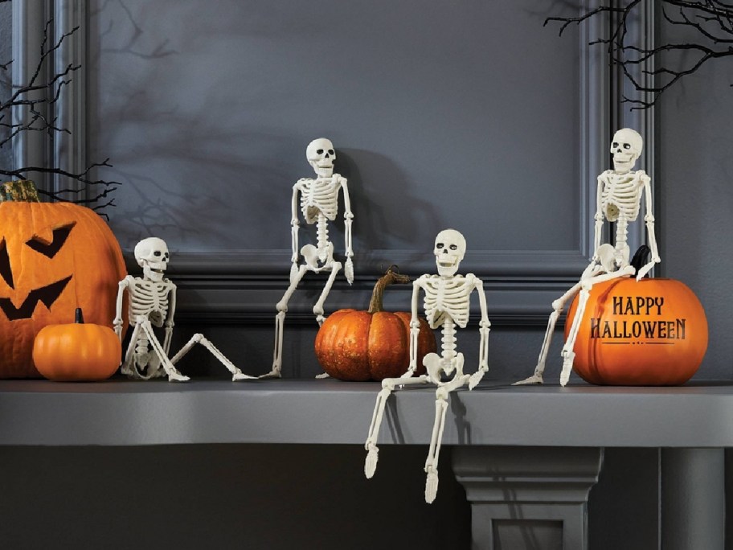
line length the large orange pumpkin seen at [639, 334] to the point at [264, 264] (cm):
54
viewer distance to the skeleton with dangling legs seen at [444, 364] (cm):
155
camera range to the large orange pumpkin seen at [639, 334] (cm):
157
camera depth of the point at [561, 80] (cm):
184
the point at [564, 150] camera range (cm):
184
